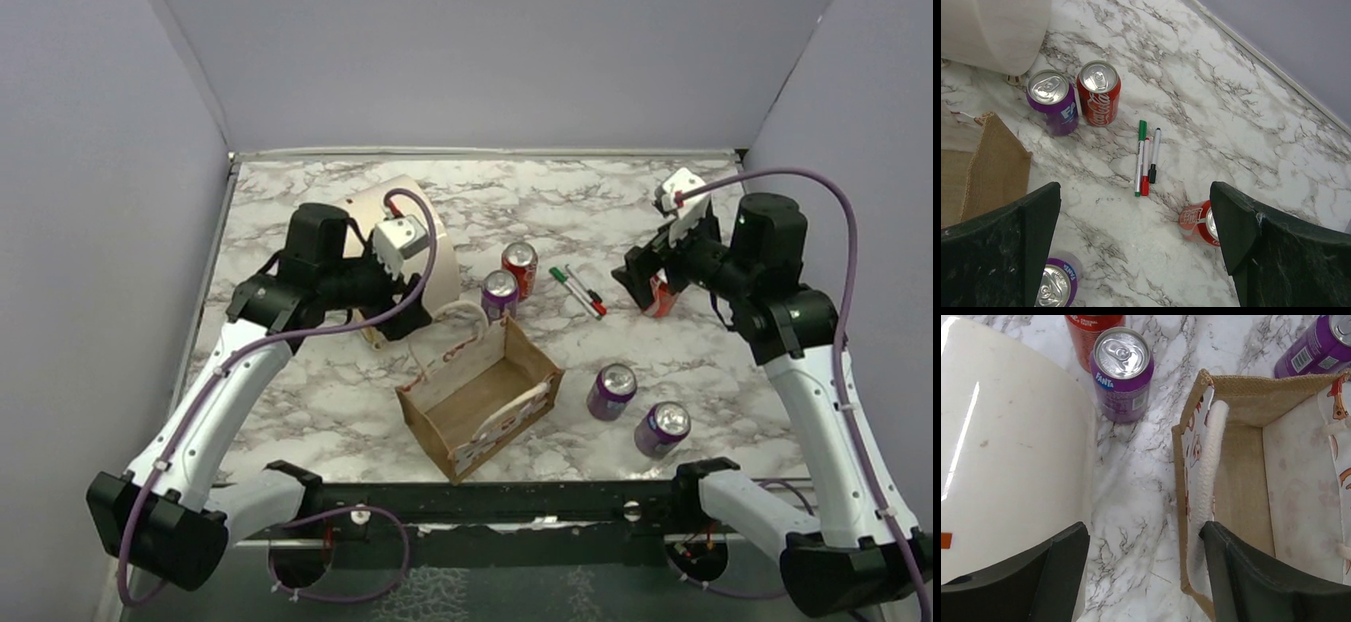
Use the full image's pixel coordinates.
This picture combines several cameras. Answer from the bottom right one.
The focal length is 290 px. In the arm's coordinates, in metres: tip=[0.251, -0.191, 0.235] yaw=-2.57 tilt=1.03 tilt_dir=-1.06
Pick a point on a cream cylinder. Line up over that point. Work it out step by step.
Cream cylinder: pixel (997, 452)
Spot straight below the gripper: (1136, 533)
Gap right in the image ≈ -0.074 m
Gap up in the image ≈ 0.037 m
Image right, in the arm's axes = (cos(yaw), sin(yaw)) = (cos(-2.57), sin(-2.57)) = (-0.841, -0.541)
Image up, in the arm's axes = (-sin(yaw), cos(yaw)) = (0.541, -0.841)
Move = gap right × image right + gap up × image up = -0.074 × (-0.841, -0.541) + 0.037 × (0.541, -0.841) = (0.082, 0.009) m
Goal = tip + move = (0.251, -0.191) + (0.082, 0.009) = (0.333, -0.182) m
Distance to move = √(0.082² + 0.009²) = 0.082 m
Lined up to begin with (within 0.02 m)? 0.082 ≥ 0.02, so no
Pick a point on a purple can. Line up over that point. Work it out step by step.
Purple can: pixel (1120, 373)
Spot straight below the gripper: (1136, 533)
Gap right in the image ≈ -0.018 m
Gap up in the image ≈ 0.149 m
Image right, in the arm's axes = (cos(yaw), sin(yaw)) = (cos(-2.57), sin(-2.57)) = (-0.841, -0.541)
Image up, in the arm's axes = (-sin(yaw), cos(yaw)) = (0.541, -0.841)
Move = gap right × image right + gap up × image up = -0.018 × (-0.841, -0.541) + 0.149 × (0.541, -0.841) = (0.096, -0.116) m
Goal = tip + move = (0.251, -0.191) + (0.096, -0.116) = (0.347, -0.307) m
Distance to move = √(0.096² + (-0.116)²) = 0.151 m
Lined up to begin with (within 0.02 m)? 0.151 ≥ 0.02, so no
